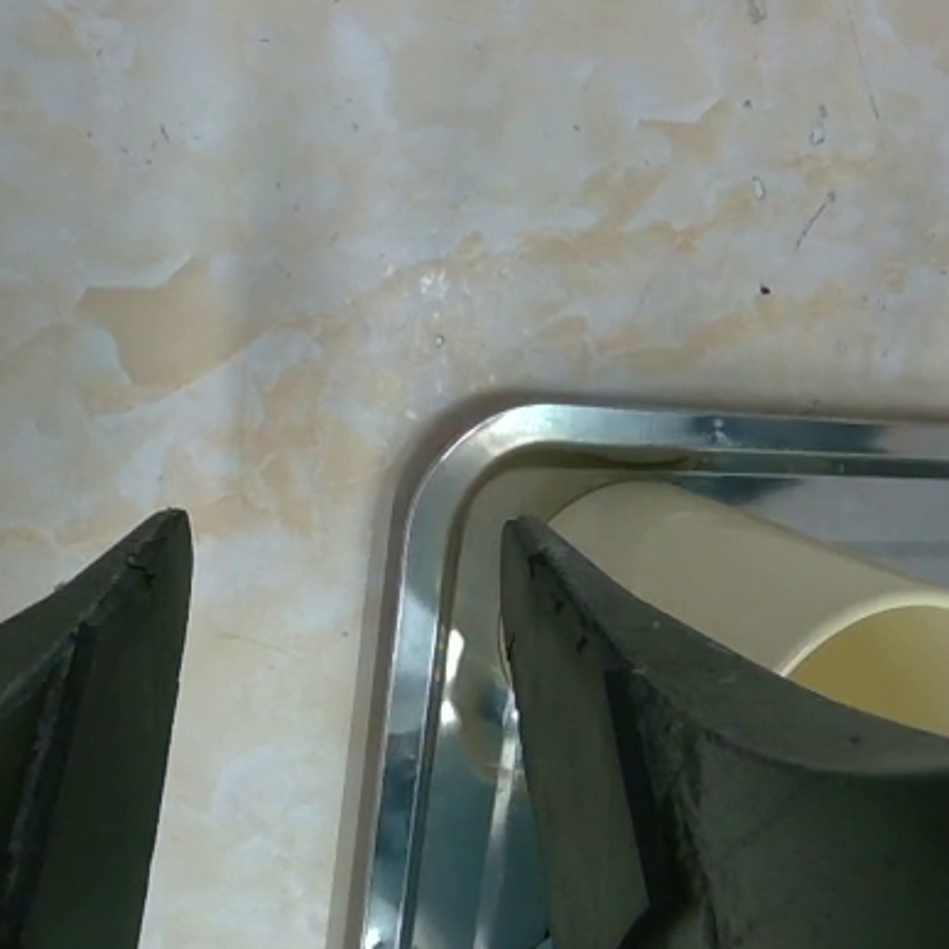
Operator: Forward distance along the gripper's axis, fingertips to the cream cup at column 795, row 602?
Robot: 1.2 centimeters
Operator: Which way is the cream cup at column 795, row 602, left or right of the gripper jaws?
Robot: Right
